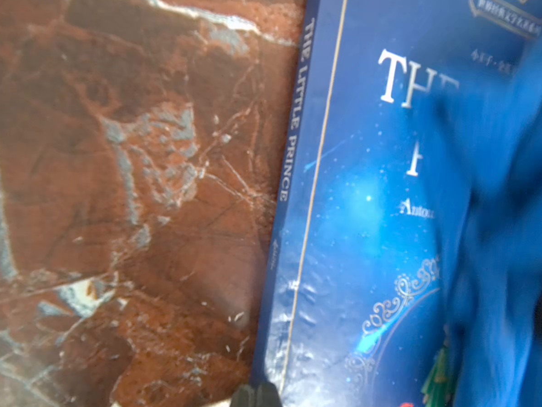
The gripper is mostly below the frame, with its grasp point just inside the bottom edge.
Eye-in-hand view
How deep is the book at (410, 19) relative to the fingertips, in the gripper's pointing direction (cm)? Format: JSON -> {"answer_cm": 6}
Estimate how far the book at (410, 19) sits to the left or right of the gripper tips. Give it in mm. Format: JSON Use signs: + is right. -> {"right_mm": 51}
